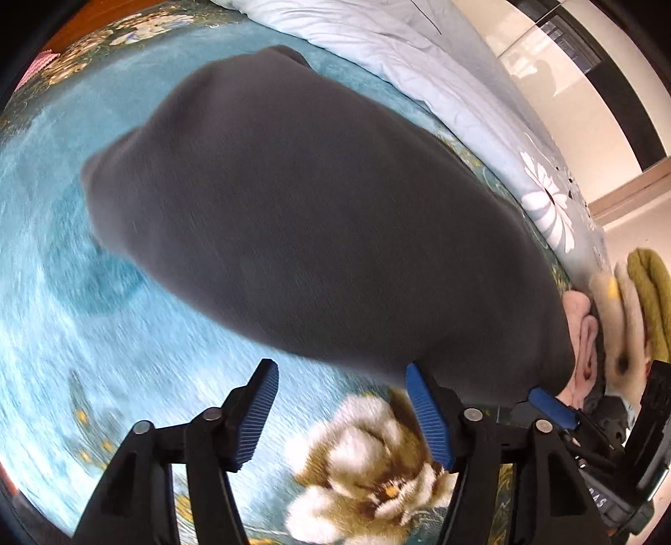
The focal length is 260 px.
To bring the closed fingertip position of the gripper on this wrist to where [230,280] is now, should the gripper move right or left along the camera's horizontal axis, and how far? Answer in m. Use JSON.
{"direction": "left", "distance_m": 0.050}

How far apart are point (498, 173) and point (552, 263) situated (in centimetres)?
19.5

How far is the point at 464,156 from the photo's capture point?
332 millimetres

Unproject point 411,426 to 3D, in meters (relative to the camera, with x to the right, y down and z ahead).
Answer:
(0.058, 0.107, 0.182)

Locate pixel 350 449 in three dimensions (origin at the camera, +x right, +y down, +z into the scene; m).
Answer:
(0.008, 0.111, 0.160)

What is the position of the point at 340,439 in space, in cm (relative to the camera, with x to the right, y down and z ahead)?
(0.1, 10.2, 16.0)

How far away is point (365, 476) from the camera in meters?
0.156

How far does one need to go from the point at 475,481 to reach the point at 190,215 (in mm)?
158

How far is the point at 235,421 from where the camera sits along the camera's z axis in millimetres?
70

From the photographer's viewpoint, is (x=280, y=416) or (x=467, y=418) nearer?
(x=467, y=418)

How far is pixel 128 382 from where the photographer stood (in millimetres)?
117

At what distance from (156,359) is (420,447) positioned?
0.682ft

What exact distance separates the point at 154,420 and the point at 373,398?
15.5 centimetres

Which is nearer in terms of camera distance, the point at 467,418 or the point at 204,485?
the point at 204,485

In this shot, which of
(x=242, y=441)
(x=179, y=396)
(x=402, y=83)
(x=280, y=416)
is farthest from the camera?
(x=402, y=83)

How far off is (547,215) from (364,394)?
0.428 meters

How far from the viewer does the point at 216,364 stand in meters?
0.142

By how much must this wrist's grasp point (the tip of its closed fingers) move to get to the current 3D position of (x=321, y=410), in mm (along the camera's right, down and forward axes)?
(-11, 46, 33)

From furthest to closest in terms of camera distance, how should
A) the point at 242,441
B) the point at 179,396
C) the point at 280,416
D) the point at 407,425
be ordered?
the point at 407,425 > the point at 280,416 > the point at 179,396 > the point at 242,441

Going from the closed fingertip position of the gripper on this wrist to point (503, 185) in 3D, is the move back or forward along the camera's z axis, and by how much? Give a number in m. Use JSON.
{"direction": "forward", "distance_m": 0.210}

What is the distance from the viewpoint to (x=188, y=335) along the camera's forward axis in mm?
141

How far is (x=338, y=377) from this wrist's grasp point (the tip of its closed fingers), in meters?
0.050

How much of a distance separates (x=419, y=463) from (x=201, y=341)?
0.192m

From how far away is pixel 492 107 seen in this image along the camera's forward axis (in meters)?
0.377

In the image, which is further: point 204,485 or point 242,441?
point 242,441

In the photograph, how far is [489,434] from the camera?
0.062 meters

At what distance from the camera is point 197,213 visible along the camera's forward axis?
116mm
